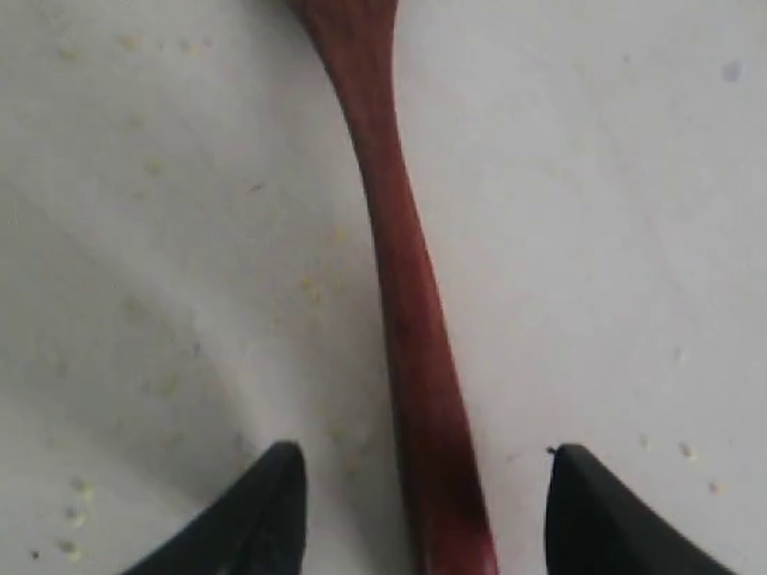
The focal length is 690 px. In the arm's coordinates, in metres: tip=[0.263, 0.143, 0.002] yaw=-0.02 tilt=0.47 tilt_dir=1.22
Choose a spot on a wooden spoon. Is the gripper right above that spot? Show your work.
Wooden spoon: pixel (349, 31)
Going straight down, the gripper lands at: (425, 486)
Gap right in the image ≈ -0.016 m
Gap up in the image ≈ 0.084 m
Image right, in the arm's axes = (cos(yaw), sin(yaw)) = (cos(-0.02), sin(-0.02)) = (1.000, -0.020)
Image up, in the arm's axes = (-sin(yaw), cos(yaw)) = (0.020, 1.000)
Move = gap right × image right + gap up × image up = -0.016 × (1.000, -0.020) + 0.084 × (0.020, 1.000) = (-0.014, 0.084) m
New position = tip + move = (0.263, 0.143) + (-0.014, 0.084) = (0.249, 0.227) m
Length of the move = √((-0.014)² + 0.084²) = 0.085 m
Lined up (within 0.02 m)? 0.085 ≥ 0.02, so no
